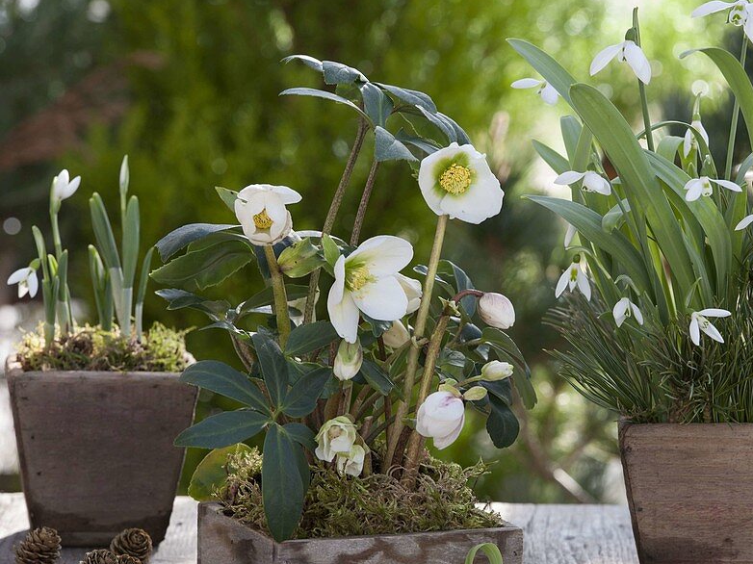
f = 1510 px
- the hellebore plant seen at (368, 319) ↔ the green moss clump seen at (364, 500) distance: 13.2 cm
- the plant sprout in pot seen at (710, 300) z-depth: 106.8 cm
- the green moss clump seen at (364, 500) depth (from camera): 102.6 cm
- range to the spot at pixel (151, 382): 117.8 cm
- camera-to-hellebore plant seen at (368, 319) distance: 98.2 cm
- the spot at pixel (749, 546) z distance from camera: 108.2 cm
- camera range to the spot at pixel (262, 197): 96.9 cm
